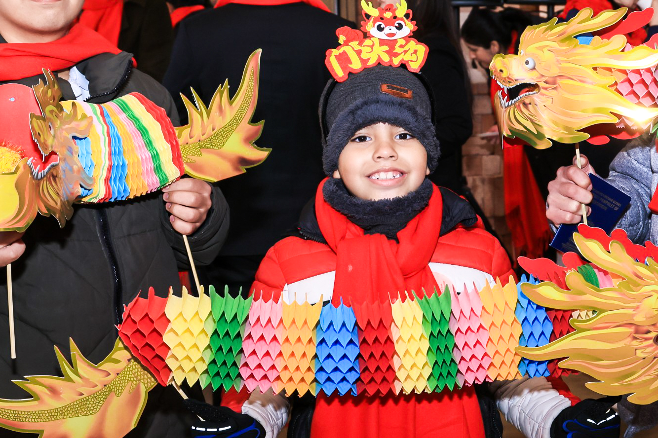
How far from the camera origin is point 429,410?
1546 millimetres

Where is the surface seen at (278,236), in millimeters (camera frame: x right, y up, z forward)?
(-127, -42, 2686)

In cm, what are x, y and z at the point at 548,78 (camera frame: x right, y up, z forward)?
(30, 19, 137)

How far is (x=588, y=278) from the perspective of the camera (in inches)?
50.3

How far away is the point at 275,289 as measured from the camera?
1.53 meters

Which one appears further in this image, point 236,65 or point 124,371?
point 236,65

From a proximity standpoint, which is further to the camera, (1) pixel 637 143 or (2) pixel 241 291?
(1) pixel 637 143

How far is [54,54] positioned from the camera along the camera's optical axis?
1571 millimetres

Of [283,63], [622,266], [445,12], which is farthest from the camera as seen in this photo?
[445,12]

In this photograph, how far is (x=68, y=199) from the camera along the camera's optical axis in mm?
1401

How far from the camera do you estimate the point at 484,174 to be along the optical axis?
5.96m

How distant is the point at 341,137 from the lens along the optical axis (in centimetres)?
154

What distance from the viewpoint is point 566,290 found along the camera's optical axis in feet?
4.19

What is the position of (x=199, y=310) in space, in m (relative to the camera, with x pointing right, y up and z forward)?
(-0.16, -0.11, 1.33)

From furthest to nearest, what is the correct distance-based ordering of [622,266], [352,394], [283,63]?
[283,63] > [352,394] > [622,266]

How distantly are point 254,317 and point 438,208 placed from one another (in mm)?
343

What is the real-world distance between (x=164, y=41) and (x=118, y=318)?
1922 mm

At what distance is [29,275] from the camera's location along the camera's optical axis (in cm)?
153

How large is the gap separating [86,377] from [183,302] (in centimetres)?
15

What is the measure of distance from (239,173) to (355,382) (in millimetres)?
420

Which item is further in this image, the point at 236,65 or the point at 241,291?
the point at 236,65

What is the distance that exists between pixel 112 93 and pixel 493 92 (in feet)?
1.89

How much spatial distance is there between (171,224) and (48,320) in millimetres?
221
